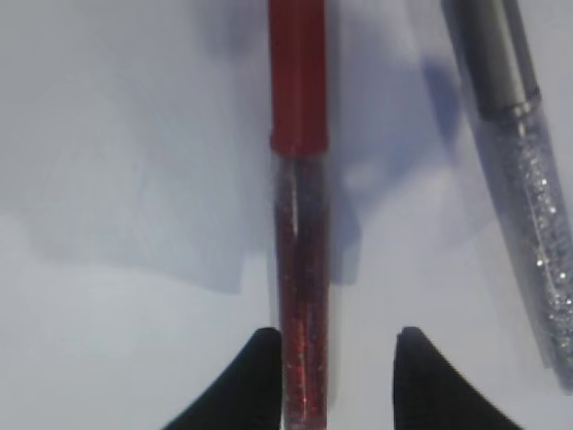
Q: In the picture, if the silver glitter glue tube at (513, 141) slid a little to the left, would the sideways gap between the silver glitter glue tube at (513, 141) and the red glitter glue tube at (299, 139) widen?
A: No
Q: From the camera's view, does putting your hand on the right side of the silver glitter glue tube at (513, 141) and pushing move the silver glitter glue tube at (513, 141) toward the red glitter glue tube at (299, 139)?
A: Yes
